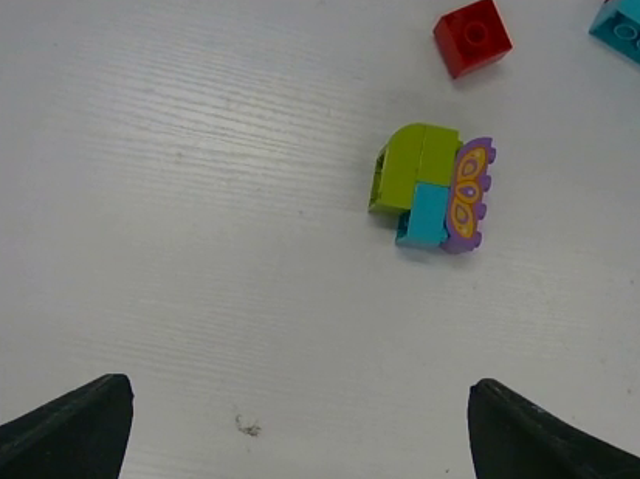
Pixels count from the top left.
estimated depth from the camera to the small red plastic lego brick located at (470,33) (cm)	33.8
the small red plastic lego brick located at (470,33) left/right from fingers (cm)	right 9.0
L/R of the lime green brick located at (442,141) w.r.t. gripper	right
